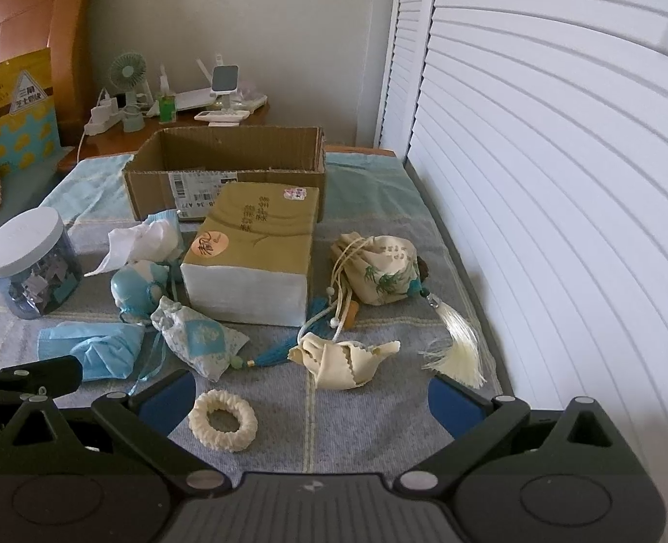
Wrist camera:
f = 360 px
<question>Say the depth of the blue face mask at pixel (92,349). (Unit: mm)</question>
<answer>216mm.</answer>
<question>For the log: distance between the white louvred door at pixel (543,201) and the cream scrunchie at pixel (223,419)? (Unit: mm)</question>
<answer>283mm.</answer>
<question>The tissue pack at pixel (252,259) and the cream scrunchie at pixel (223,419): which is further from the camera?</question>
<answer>The tissue pack.</answer>
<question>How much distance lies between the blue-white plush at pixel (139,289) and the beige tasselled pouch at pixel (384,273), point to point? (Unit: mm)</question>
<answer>199mm.</answer>
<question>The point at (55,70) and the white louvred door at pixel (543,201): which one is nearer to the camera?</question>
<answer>The white louvred door at pixel (543,201).</answer>
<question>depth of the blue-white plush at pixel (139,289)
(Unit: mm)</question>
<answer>259mm.</answer>
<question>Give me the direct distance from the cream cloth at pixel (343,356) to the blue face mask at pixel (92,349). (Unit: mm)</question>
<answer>182mm.</answer>
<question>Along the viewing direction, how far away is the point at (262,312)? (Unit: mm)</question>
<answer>278mm.</answer>
